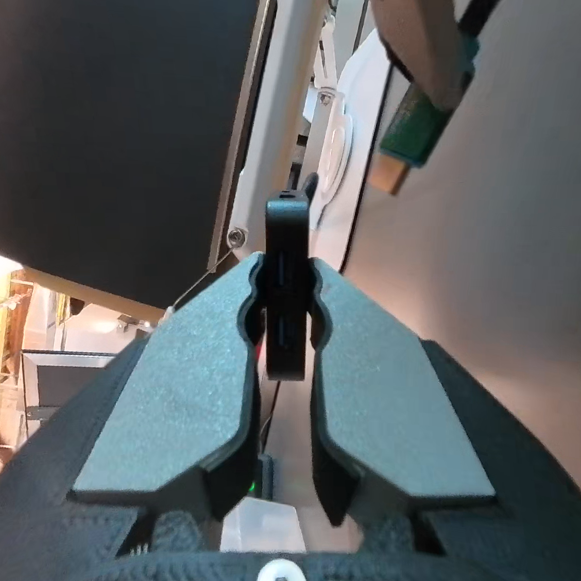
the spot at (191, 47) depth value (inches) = 11
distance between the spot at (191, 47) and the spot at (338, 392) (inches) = 11
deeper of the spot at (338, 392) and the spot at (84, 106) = spot at (84, 106)
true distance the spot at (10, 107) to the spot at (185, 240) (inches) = 10
